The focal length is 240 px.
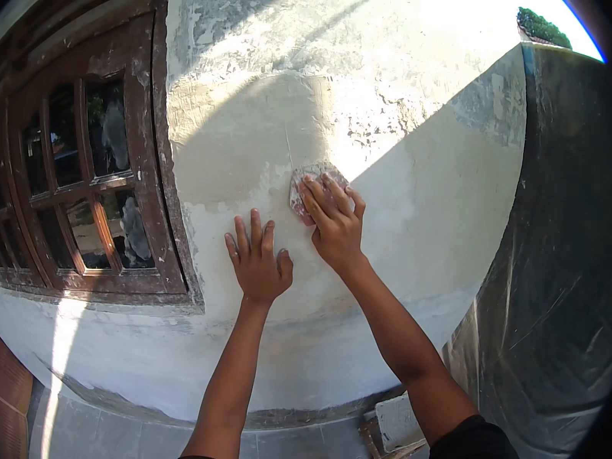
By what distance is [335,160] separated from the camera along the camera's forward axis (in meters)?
0.37

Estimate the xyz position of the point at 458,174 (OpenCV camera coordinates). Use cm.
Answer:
(34.0, -12.2, 43.0)

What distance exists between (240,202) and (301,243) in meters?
0.13

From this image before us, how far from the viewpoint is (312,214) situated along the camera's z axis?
1.192ft

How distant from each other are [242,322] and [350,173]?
321mm

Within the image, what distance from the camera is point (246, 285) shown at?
413mm

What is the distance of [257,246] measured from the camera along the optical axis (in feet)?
1.29

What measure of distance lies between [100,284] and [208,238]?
369mm

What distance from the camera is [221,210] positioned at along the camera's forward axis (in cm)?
37.1

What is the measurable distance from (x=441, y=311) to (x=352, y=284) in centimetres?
50.1

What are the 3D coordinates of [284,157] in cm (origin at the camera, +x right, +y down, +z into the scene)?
(-3.2, -11.3, 35.6)

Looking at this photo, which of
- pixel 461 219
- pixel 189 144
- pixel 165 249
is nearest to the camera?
pixel 189 144

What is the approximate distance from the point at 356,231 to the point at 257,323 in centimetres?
23.2

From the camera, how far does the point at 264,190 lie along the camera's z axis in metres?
0.37

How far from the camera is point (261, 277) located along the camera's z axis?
40.1cm

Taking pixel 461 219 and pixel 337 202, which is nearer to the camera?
pixel 337 202

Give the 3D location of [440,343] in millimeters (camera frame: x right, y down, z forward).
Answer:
(619, 503, 840)

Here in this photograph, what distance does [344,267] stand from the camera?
1.220 feet

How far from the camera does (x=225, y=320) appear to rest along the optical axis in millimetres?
481

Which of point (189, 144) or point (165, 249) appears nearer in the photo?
point (189, 144)

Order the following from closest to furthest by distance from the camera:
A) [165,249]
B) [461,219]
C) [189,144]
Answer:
[189,144]
[165,249]
[461,219]

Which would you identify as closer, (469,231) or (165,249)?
(165,249)

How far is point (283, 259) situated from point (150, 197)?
277 millimetres
